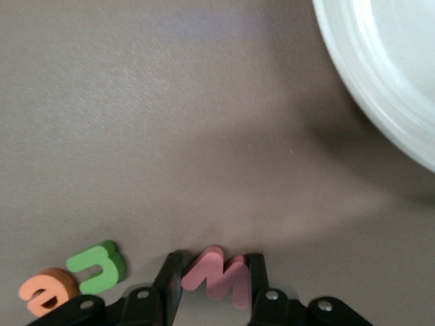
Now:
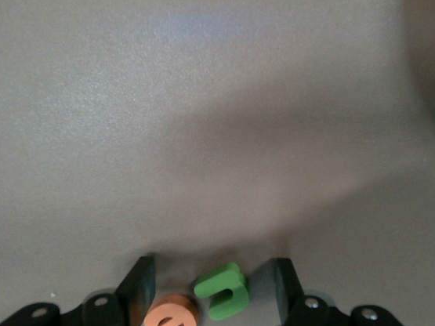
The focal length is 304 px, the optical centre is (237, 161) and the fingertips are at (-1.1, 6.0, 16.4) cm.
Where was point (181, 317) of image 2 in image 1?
[54, 290]
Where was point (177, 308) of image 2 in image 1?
[51, 281]
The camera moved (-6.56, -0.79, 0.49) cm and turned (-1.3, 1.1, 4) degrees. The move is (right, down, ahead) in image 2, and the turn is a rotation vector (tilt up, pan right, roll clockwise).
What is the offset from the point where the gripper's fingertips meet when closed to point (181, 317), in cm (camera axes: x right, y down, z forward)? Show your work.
Same point in image 1: (54, 290)
Lens distortion: small
Corrected for the turn = (54, 290) rotated by (1.3, -1.1, -4) degrees = (57, 296)
Shift in x = 57 - 181 = -124 px
Pixels from centre = 57 - 237 = -180 px
Depth = (focal length × move right - pixels from centre × move ahead) / shift = (304 × (-6.56) - (-180) × 0.49) / (-124) = (-1994.24 - (-88.2)) / (-124) = -1906.04 / (-124) = 15.4 cm
Right of the camera = (x - centre x) × depth / focal length = (181 - 237) × 15.4 / 304 = -2.8 cm
Down from the camera = (y - centre y) × depth / focal length = (317 - 161) × 15.4 / 304 = 7.9 cm
From the fingertips = (right, down, depth) - fingertips = (-2.8, 7.9, 15.4) - (-1.1, 6.0, 16.4) = (-1.7, 1.9, -1.0) cm
Between the fingers? maybe
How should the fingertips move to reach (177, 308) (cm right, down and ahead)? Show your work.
Same point in image 1: (51, 281)
Lens distortion: small
Corrected for the turn = (51, 281) rotated by (1.3, -1.1, -4) degrees = (53, 287)
Shift in x = 53 - 177 = -124 px
Pixels from centre = 53 - 237 = -184 px
Depth = (focal length × move right - pixels from centre × move ahead) / shift = (304 × (-6.56) - (-184) × 0.49) / (-124) = (-1994.24 - (-90.16)) / (-124) = -1904.08 / (-124) = 15.4 cm
Right of the camera = (x - centre x) × depth / focal length = (177 - 237) × 15.4 / 304 = -3.0 cm
Down from the camera = (y - centre y) × depth / focal length = (308 - 161) × 15.4 / 304 = 7.4 cm
From the fingertips = (right, down, depth) - fingertips = (-3.0, 7.4, 15.4) - (-1.1, 6.0, 16.4) = (-1.9, 1.4, -1.0) cm
Between the fingers? maybe
